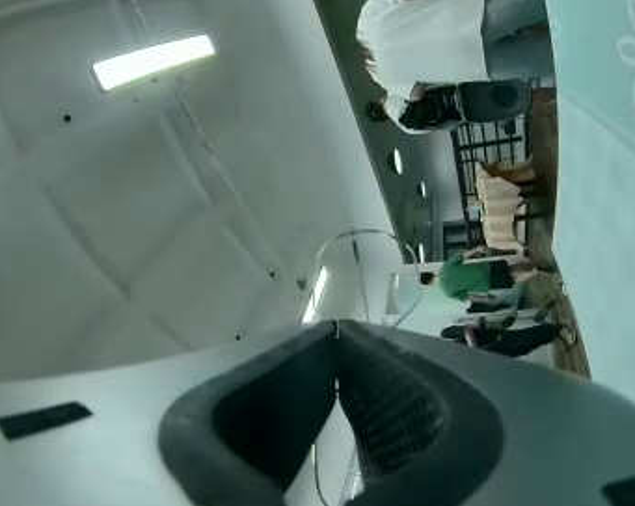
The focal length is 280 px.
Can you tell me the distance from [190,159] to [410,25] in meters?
2.712

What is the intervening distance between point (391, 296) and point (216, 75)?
4062 millimetres

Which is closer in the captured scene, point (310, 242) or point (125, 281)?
point (125, 281)

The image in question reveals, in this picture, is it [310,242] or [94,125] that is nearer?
[94,125]

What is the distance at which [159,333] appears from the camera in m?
2.641

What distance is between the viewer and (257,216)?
3764 mm

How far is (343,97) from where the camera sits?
9.870ft

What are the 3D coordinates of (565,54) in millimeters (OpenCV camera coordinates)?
(470, -348, 330)

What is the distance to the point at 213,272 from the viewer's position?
10.645 ft

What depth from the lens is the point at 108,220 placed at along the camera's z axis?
2.201m

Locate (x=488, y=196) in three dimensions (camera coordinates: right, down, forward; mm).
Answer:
(1643, -489, 2393)

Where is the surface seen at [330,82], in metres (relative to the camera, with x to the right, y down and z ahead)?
(0.135, -1.992, 2.919)

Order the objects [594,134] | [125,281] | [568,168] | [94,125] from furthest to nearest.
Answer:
1. [125,281]
2. [94,125]
3. [568,168]
4. [594,134]

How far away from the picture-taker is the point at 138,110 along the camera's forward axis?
2.273 meters

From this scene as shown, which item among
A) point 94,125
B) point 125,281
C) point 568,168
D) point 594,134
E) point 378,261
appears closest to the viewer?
point 594,134

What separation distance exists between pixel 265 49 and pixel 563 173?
347.6cm

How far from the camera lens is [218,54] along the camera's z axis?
2.924 meters

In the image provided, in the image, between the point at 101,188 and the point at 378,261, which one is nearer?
the point at 101,188

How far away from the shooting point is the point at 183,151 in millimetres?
2792

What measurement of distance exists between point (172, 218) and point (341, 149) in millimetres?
2230

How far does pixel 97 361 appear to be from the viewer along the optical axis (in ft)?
6.962

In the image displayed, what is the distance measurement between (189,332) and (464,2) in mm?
3431

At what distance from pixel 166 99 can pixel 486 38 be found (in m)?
2.949
